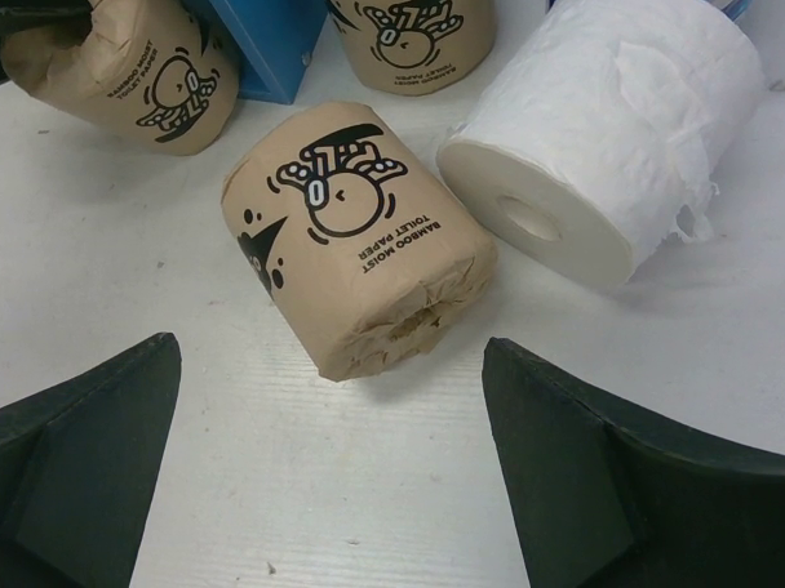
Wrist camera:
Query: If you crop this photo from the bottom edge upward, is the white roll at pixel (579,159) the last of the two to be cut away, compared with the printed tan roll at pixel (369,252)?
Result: Yes.
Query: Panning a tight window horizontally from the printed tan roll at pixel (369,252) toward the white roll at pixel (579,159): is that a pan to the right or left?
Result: Right.
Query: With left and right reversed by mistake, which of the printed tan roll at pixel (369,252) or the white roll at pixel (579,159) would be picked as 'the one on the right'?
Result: The printed tan roll.
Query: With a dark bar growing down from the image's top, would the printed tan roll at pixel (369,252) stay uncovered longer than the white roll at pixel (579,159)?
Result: Yes.
